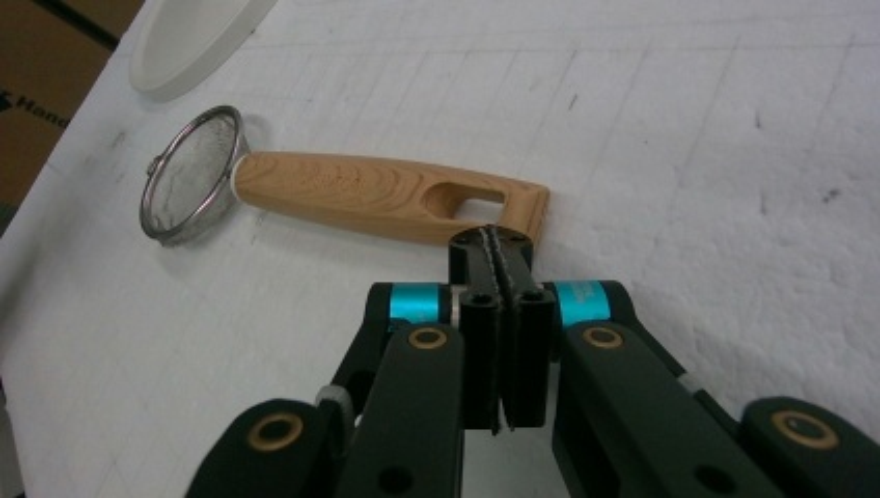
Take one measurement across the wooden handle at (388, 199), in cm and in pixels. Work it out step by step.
Actual span ≈ 2.1 cm
Edges: (384, 235), (394, 161)
Span in pixels = √((394 − 384)² + (235 − 161)²) = 75 px
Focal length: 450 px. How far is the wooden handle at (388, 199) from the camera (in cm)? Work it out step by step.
Depth = focal length × actual span ÷ span in pixels = 450 × 2.1 ÷ 75 = 12.6 cm
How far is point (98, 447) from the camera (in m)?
0.187
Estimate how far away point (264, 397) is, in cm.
14.2
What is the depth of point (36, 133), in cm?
150.0
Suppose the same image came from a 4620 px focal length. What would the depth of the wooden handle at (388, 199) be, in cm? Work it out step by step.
Depth = focal length × actual span ÷ span in pixels = 4620 × 2.1 ÷ 75 = 129.4 cm
